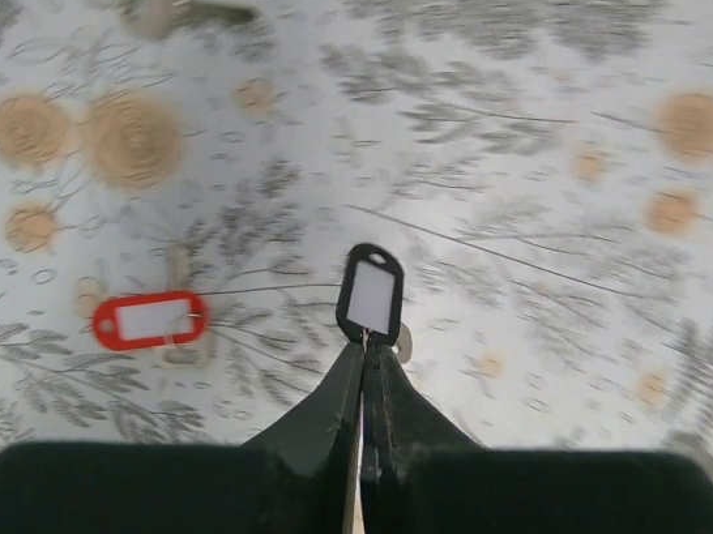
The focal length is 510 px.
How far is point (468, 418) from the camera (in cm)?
22.8
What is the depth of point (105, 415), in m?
0.216
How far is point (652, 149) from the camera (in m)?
0.221
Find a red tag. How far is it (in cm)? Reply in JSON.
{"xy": [171, 317], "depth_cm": 21.1}
